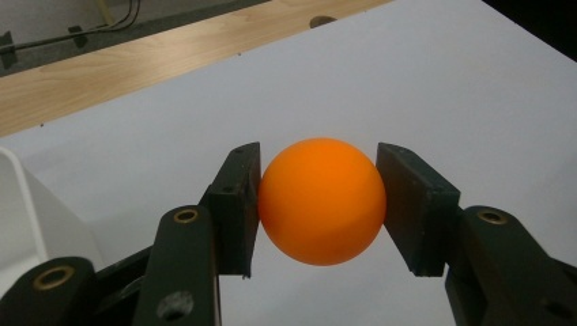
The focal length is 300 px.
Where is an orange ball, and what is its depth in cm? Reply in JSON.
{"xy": [321, 189], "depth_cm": 8.7}
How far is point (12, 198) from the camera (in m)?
0.174
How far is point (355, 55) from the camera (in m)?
0.364
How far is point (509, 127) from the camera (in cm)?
33.0
